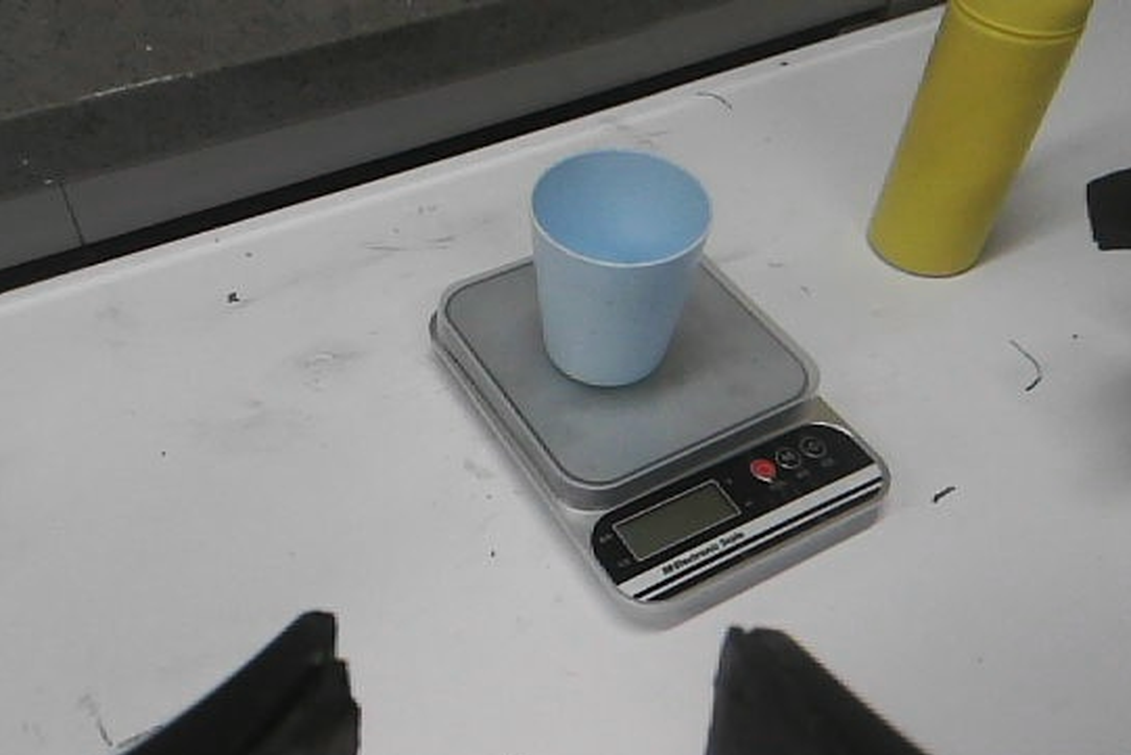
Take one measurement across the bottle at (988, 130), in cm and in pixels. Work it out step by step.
Physical size: about 6.2 cm
Endpoints: (914, 99), (1028, 148)
Apparent size = sqrt((1028 - 914)^2 + (148 - 99)^2) = 124 px
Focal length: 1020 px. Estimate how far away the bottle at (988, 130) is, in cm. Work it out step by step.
Depth = focal length * physical size / apparent size = 1020 * 6.2 / 124 = 51.0 cm
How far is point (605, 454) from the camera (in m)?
0.444
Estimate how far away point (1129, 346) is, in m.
0.556
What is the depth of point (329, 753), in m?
0.108
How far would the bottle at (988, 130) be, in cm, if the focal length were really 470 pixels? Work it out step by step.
Depth = focal length * physical size / apparent size = 470 * 6.2 / 124 = 23.5 cm
